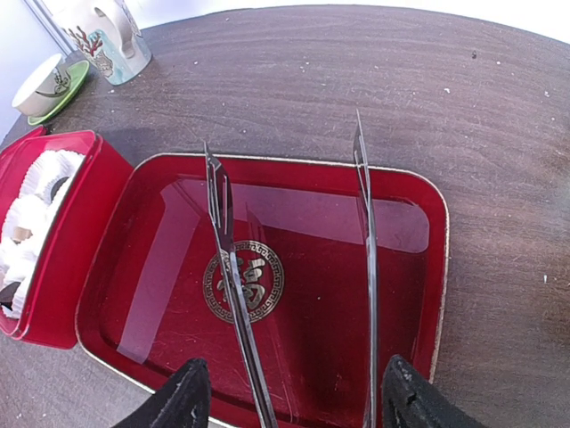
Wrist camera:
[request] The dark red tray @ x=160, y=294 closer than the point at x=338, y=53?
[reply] Yes.
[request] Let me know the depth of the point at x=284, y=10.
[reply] Roughly 34.6 cm from the viewpoint.
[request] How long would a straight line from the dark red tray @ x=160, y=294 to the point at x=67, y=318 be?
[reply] They're about 8.6 cm apart.
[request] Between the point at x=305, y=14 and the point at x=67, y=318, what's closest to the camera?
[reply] That would be the point at x=67, y=318.
